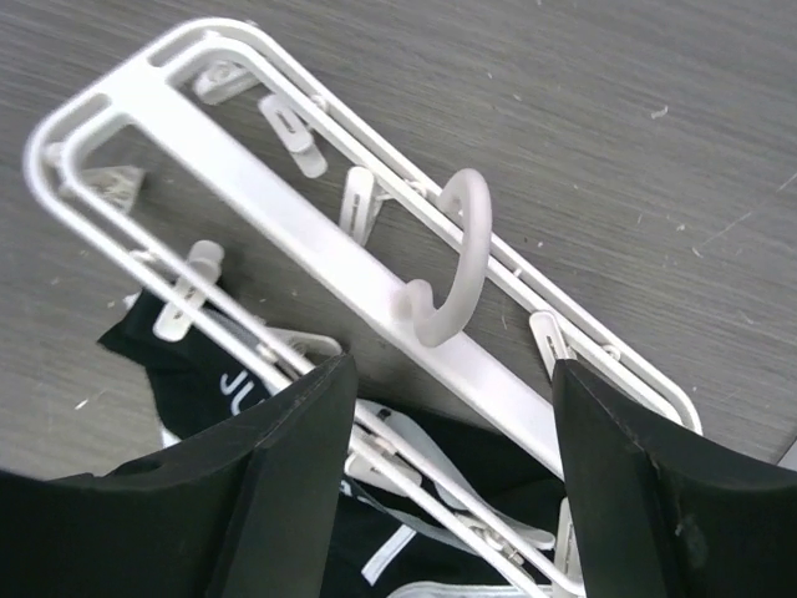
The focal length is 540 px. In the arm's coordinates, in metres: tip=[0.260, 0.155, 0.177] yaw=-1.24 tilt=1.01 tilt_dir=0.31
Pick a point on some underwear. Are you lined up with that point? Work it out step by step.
Underwear: pixel (183, 374)
Going straight down, the gripper lands at: (447, 374)
Error right in the picture ≈ -0.139 m
Error up in the picture ≈ 0.000 m
Picture right, in the arm's axes = (cos(yaw), sin(yaw)) = (cos(-1.24), sin(-1.24)) = (0.325, -0.946)
Picture up, in the arm's axes = (-sin(yaw), cos(yaw)) = (0.946, 0.325)
Move = error right · picture right + error up · picture up = -0.139 · (0.325, -0.946) + 0.000 · (0.946, 0.325) = (-0.045, 0.131) m
Goal = tip + move = (0.260, 0.155) + (-0.045, 0.131) = (0.215, 0.286) m
Length of the move = √((-0.045)² + 0.131²) = 0.139 m
Lined up (within 0.02 m)? 0.139 ≥ 0.02, so no
